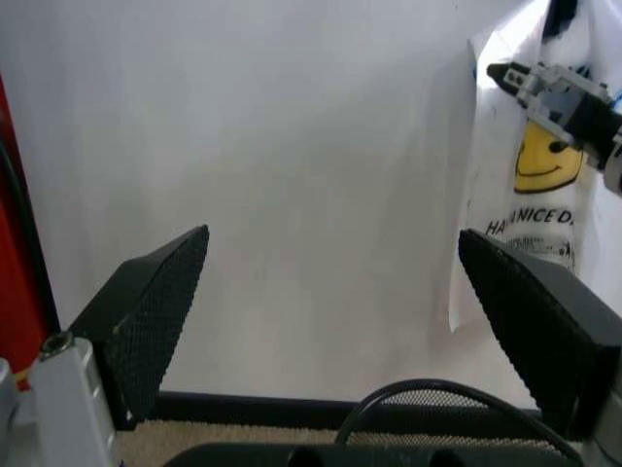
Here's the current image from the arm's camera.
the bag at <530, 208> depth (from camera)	19 in
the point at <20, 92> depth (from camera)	18 in
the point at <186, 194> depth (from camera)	19 in
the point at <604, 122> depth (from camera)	14 in
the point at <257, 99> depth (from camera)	18 in
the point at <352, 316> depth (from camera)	21 in
